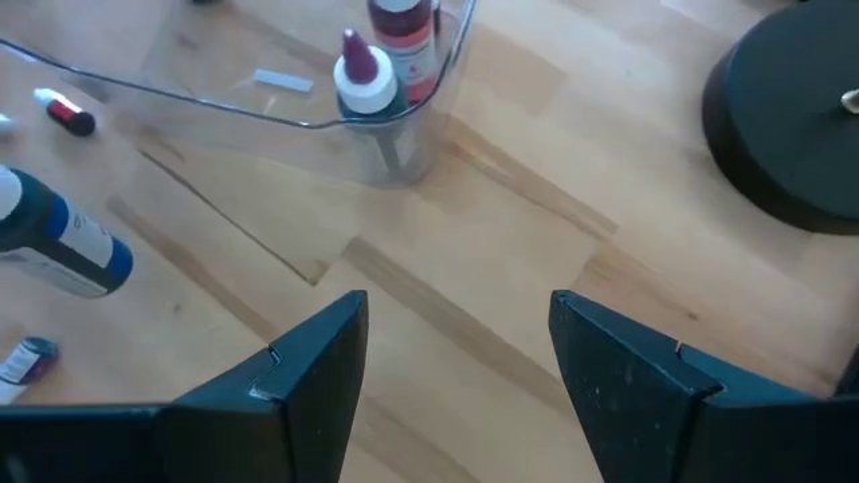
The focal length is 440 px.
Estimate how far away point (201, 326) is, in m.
0.274
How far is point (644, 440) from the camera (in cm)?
6.9
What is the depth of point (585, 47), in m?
0.308
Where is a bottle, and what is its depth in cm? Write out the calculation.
Pixel: (58, 246)
Edges: (43, 278), (70, 205)
Size in pixels = √((70 − 43)² + (278 − 205)²) = 78 px
True size ≈ 3.7 cm
Distance from the camera = focal length × true size ÷ size in pixels = 440 × 3.7 ÷ 78 = 20.9 cm
